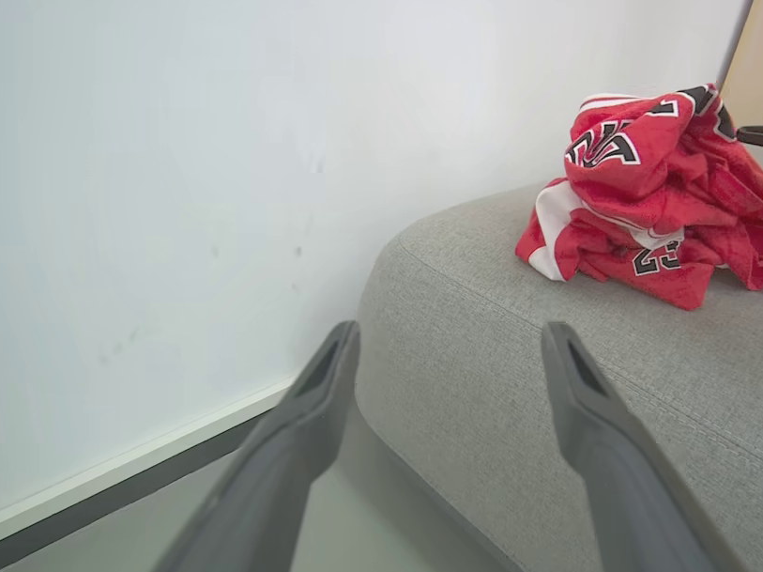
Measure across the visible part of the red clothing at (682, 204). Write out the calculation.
Physical span ≈ 15.2 cm
Edges: (661, 299), (710, 83)
Span in the image = √((710 − 661)² + (299 − 83)²) = 221 px
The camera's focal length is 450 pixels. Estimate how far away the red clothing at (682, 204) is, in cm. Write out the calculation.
Distance from the camera = focal length × physical span ÷ span in the image = 450 × 15.2 ÷ 221 = 31.0 cm
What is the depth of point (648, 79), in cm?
97.6
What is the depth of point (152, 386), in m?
0.472
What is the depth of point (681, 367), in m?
0.313
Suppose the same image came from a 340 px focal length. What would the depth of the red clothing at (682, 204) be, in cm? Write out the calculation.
Distance from the camera = focal length × physical span ÷ span in the image = 340 × 15.2 ÷ 221 = 23.4 cm
